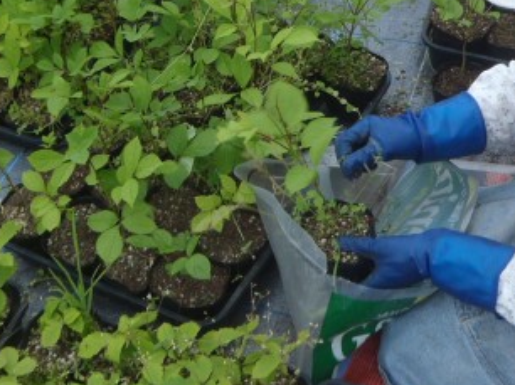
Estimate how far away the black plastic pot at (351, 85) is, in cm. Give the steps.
Opposite edges: (315, 85), (388, 85)
Real size ≈ 20.4 cm
Apparent size = 388 - 315 = 73 px
Focal length ≈ 880 px
Distance from the camera = focal length × real size / apparent size = 880 × 20.4 / 73 = 245.9 cm
